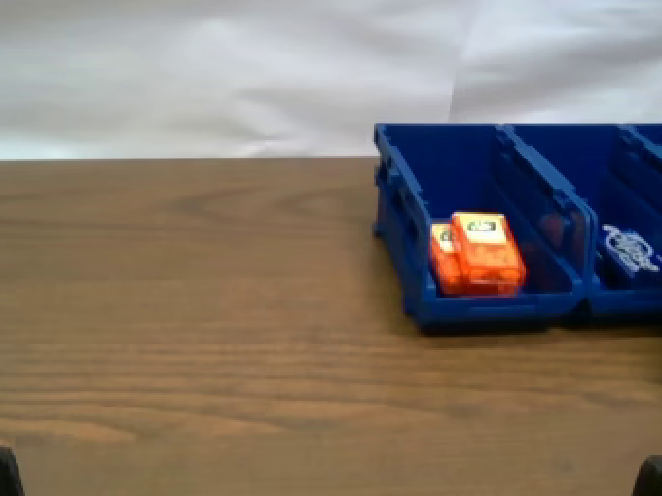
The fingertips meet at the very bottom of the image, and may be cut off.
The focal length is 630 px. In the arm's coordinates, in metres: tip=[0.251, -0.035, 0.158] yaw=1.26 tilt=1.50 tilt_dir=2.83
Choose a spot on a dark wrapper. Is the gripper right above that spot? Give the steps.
Dark wrapper: at (635, 253)
Where the gripper would land: below the image
Error right in the image ≈ 0.194 m
Error up in the image ≈ 0.296 m
Image right, in the arm's axes = (cos(yaw), sin(yaw)) = (cos(1.26), sin(1.26)) = (0.306, 0.952)
Image up, in the arm's axes = (-sin(yaw), cos(yaw)) = (-0.952, 0.306)
Move = error right × image right + error up × image up = 0.194 × (0.306, 0.952) + 0.296 × (-0.952, 0.306) = (-0.222, 0.275) m
New position = tip + move = (0.251, -0.035) + (-0.222, 0.275) = (0.029, 0.240) m
Length of the move = √((-0.222)² + 0.275²) = 0.353 m
Lined up (within 0.02 m)? 0.353 ≥ 0.02, so no
